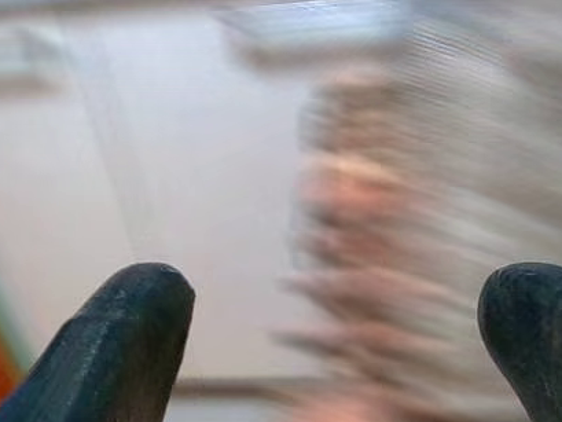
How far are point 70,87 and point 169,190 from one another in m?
0.184

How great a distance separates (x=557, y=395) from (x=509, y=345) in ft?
0.050

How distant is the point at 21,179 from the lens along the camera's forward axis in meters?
0.827

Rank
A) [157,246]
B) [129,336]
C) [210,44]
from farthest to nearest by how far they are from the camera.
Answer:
[157,246], [210,44], [129,336]

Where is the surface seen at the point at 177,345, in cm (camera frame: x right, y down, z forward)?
(-1.8, 2.4, 9.6)

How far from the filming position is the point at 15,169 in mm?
821

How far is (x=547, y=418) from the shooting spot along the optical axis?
8.2 centimetres

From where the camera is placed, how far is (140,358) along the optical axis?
7.4 centimetres

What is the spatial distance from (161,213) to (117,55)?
0.229 m

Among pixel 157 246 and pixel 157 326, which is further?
pixel 157 246

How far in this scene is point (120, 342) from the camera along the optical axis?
71 millimetres

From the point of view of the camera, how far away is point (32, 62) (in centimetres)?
72.2

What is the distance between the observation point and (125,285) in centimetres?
8.6

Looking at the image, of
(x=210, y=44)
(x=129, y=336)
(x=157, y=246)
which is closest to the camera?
(x=129, y=336)

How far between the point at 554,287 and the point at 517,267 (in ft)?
0.043

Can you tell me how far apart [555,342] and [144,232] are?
0.799 metres

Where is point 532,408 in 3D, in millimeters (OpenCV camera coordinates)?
(41, 32, 87)

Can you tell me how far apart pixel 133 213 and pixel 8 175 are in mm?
194

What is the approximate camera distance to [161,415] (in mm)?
87

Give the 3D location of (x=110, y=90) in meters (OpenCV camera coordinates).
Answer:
(-0.219, -0.154, 0.726)

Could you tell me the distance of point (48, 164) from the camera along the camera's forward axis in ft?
2.646

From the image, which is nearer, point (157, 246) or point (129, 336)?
point (129, 336)
